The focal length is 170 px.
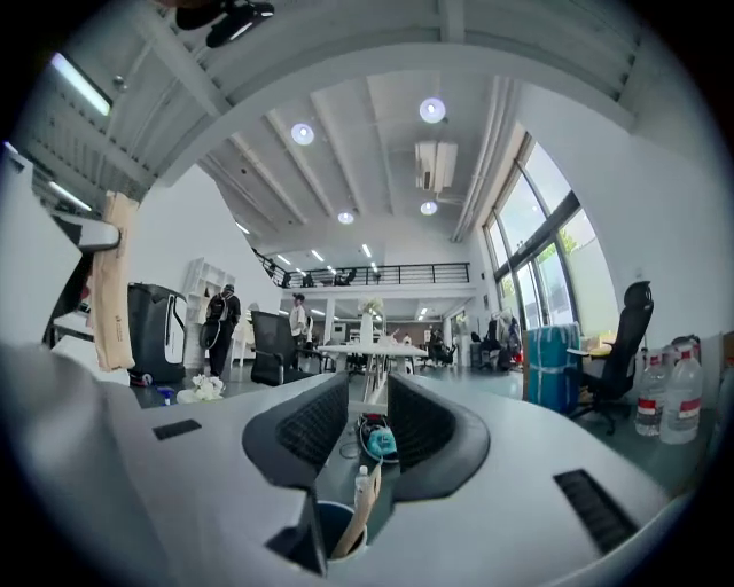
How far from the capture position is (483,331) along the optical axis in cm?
446.8

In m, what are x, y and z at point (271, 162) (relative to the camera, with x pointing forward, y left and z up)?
(4.348, 3.067, 4.093)

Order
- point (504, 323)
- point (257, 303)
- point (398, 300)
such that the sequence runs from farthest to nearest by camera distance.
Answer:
point (398, 300) → point (257, 303) → point (504, 323)

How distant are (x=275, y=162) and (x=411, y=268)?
5717 mm

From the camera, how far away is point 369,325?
3.315ft

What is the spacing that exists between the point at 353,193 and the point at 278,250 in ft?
13.736

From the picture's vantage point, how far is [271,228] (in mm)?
7228

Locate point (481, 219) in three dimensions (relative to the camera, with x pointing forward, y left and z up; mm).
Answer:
(4532, -3466, 2176)

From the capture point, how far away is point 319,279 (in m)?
7.107

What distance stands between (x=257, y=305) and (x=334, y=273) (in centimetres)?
358.3

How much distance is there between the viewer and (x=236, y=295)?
126.97 inches

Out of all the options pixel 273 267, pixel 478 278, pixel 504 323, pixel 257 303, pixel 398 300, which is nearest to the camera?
pixel 504 323

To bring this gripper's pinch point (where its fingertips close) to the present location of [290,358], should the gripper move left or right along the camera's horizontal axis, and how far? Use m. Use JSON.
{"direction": "left", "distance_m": 0.715}

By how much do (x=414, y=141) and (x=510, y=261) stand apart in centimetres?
391.0

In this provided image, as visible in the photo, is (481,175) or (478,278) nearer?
(481,175)

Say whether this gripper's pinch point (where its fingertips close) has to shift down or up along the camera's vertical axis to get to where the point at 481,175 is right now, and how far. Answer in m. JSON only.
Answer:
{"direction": "up", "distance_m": 2.882}

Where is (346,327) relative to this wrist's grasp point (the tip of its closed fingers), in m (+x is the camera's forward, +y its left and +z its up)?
(3.953, 0.487, -0.823)

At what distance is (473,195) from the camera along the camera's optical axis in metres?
3.951

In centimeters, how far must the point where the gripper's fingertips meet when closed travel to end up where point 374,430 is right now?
133.3

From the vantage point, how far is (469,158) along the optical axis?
363.3 cm

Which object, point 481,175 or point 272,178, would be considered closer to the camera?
point 481,175

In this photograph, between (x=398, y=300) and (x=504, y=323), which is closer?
(x=504, y=323)

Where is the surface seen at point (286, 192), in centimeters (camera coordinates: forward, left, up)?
(557.3, 301.8, 365.7)

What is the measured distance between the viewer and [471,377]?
3.017 metres

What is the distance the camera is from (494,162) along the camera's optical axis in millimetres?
2943

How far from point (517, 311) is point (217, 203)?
6.949 meters

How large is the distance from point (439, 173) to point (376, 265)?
3874 millimetres
